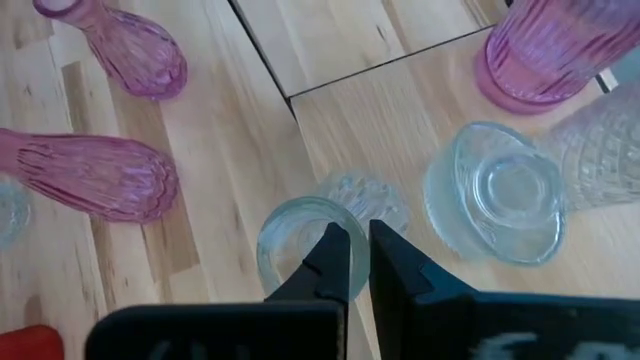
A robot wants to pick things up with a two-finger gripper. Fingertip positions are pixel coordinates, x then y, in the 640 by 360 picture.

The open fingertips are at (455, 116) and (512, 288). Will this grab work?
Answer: Yes

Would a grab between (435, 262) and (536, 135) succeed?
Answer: Yes

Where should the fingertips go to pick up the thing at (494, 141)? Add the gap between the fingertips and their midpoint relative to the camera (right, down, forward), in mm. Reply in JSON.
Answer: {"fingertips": [[458, 118], [534, 277]], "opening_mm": 85, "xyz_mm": [83, 7, 160]}

